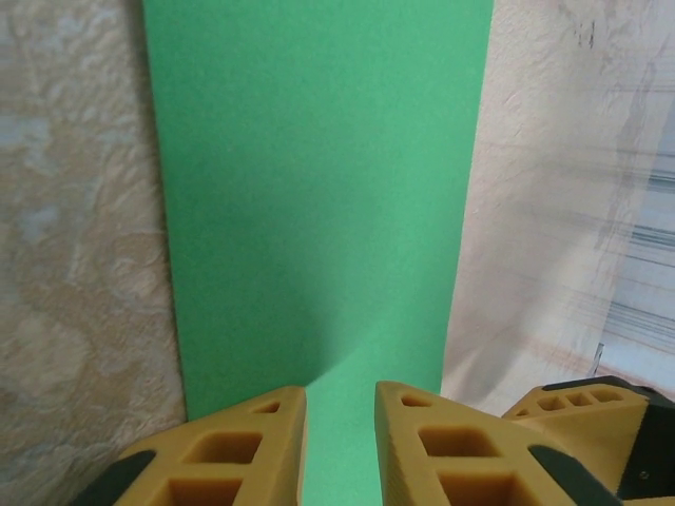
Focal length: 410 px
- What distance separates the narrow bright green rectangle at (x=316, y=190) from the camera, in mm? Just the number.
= 81
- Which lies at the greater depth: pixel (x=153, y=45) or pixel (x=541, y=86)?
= pixel (x=541, y=86)
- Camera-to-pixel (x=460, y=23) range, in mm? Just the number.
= 102
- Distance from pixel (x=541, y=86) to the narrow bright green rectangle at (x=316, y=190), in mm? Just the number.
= 120
